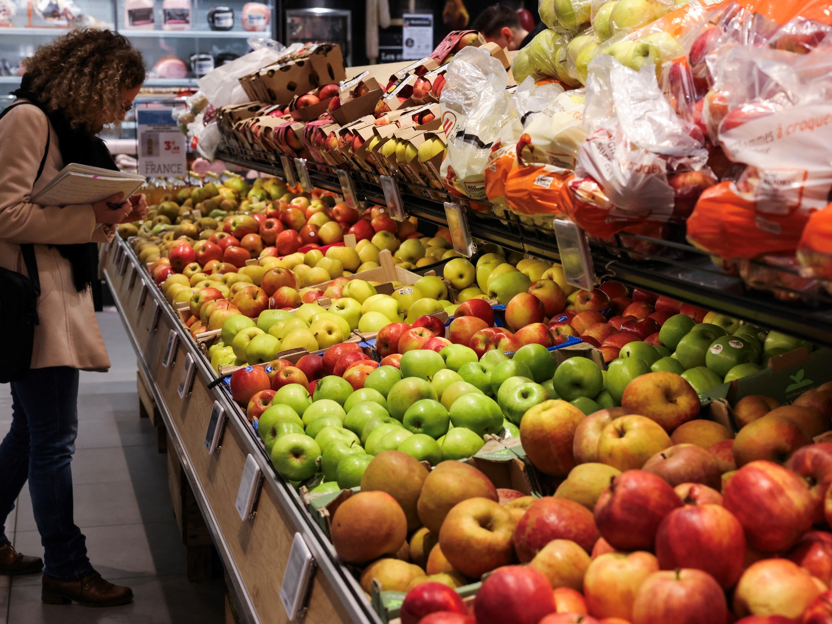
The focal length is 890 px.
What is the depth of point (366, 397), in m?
2.055
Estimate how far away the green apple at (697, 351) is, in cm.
194.3
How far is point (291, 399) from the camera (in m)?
2.131
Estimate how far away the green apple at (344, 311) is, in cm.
287.3
